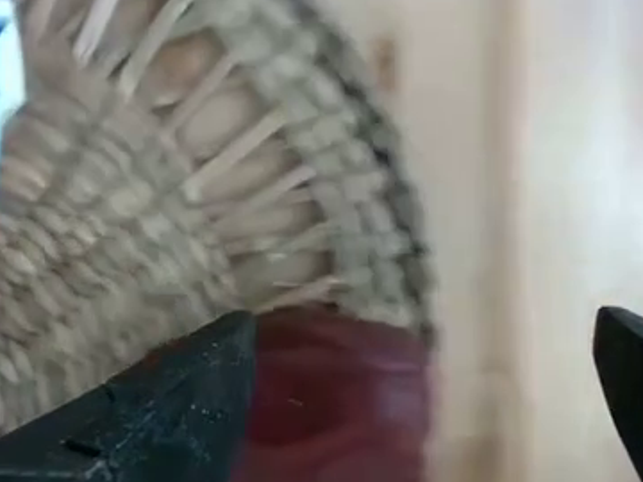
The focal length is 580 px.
Tell me how far it is between the spot at pixel (192,454) and the spot at pixel (188,6). Measure in cm. Number only.
13.2
Tell me how far it is between the spot at pixel (611,238) and the spot at pixel (261,38). Measure in cm. Number only.
14.4
Tell me how far it is between the spot at pixel (475,229) and the spot at pixel (168,161). Measure in cm. Number only.
10.2
When you look at this picture and think about how far things are from the camera, which would you say is nearer, the spot at pixel (188,6) or the spot at pixel (611,238)?
spot at pixel (188,6)
How far away does the spot at pixel (475,229) sit from the point where this was shot in cm? Number only.
19.7
